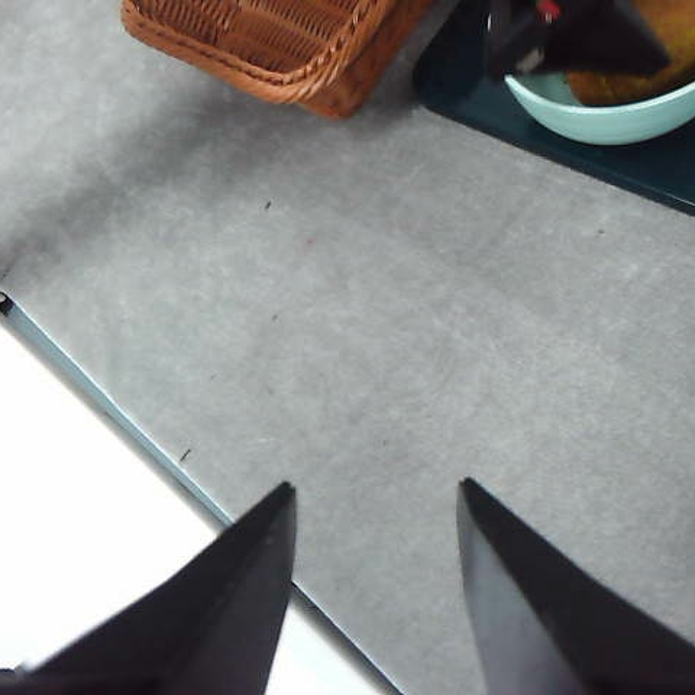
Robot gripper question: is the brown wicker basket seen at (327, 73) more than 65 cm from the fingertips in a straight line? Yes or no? No
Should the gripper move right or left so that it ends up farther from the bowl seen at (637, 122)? Left
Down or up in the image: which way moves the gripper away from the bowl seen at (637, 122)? Down
